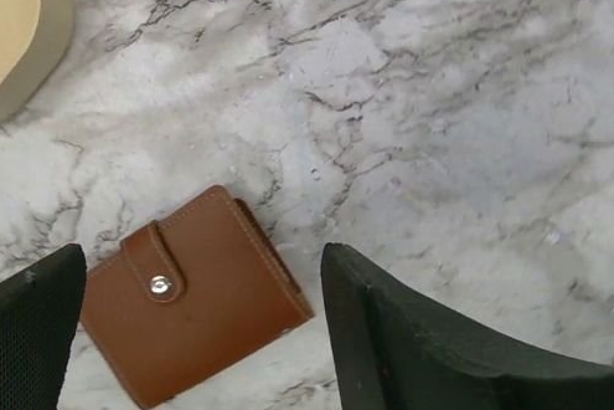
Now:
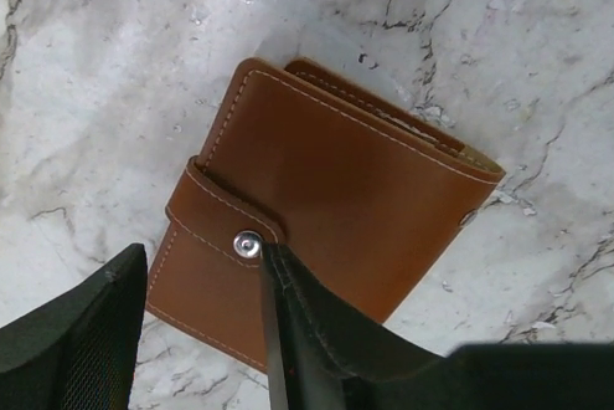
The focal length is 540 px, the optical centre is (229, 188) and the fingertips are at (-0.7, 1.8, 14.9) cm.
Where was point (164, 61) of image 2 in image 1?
[211, 105]
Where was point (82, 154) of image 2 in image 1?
[122, 124]
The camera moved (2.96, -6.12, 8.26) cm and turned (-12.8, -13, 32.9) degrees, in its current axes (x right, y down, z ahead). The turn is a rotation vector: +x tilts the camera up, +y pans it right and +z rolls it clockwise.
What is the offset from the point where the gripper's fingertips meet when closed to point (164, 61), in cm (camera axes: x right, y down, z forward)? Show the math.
In image 1: (211, 105)
Lens distortion: small
Without the rotation = (211, 105) rotated by (12.8, 13, -32.9) degrees = (250, -30)
Disparity in y = -30 - 61 = -91 px
Pixels from centre = -30 - 188 = -218 px
Depth = (focal length * move down - pixels from centre * move ahead) / disparity = (540 * (-6.12) - (-218) * 8.26) / (-91) = (-3304.8 - (-1800.68)) / (-91) = -1504.12 / (-91) = 16.5 cm
Right of the camera = (x - centre x) * depth / focal length = (164 - 229) * 16.5 / 540 = -2.0 cm
Down from the camera = (y - centre y) * depth / focal length = (61 - 188) * 16.5 / 540 = -3.9 cm
Offset = (right, down, depth) - fingertips = (-2.0, -3.9, 16.5) - (-0.7, 1.8, 14.9) = (-1.3, -5.7, 1.6) cm
If I closed now, would that point be between the fingertips? no
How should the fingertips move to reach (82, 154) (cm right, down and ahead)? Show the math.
In image 1: (122, 124)
Lens distortion: small
Without the rotation = (122, 124) rotated by (12.8, 13, -32.9) degrees = (186, 42)
Disparity in y = 42 - 154 = -112 px
Pixels from centre = 42 - 188 = -146 px
Depth = (focal length * move down - pixels from centre * move ahead) / disparity = (540 * (-6.12) - (-146) * 8.26) / (-112) = (-3304.8 - (-1205.96)) / (-112) = -2098.84 / (-112) = 18.7 cm
Right of the camera = (x - centre x) * depth / focal length = (82 - 229) * 18.7 / 540 = -5.1 cm
Down from the camera = (y - centre y) * depth / focal length = (154 - 188) * 18.7 / 540 = -1.2 cm
Offset = (right, down, depth) - fingertips = (-5.1, -1.2, 18.7) - (-0.7, 1.8, 14.9) = (-4.4, -3.0, 3.8) cm
If I closed now, would that point be between the fingertips? no
